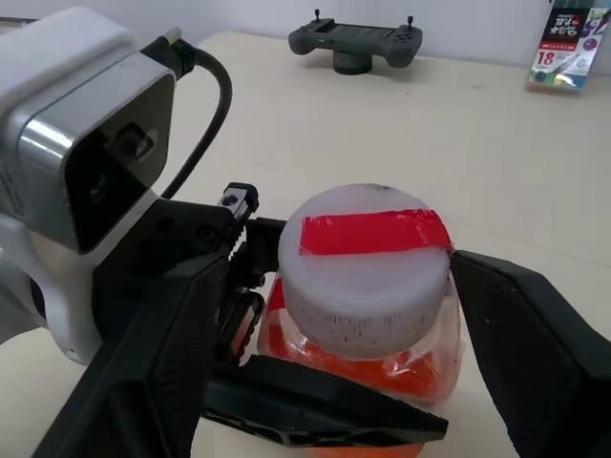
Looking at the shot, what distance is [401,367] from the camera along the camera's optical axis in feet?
0.346

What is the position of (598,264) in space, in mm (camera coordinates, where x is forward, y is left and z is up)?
(296, -237, -28)

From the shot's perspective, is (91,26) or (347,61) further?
(347,61)

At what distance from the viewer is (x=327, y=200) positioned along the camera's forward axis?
0.354 feet

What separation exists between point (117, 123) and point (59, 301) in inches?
2.35

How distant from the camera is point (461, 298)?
0.304 ft

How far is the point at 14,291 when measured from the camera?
0.418 ft

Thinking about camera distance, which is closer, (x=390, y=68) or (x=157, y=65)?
(x=157, y=65)

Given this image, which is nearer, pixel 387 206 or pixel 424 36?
pixel 387 206

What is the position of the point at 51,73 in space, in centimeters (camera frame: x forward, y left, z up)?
(7.9, 5.3, 3.3)

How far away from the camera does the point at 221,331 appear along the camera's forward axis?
135 millimetres

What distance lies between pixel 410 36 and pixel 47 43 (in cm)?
58.1

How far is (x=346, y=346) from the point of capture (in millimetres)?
93

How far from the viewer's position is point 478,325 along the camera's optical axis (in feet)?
0.287

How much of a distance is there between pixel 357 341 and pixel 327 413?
0.078ft

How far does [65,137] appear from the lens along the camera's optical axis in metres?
0.075

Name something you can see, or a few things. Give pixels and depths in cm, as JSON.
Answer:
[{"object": "cap", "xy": [366, 261], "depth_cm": 9.1}]

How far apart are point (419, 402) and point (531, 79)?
1.857 feet
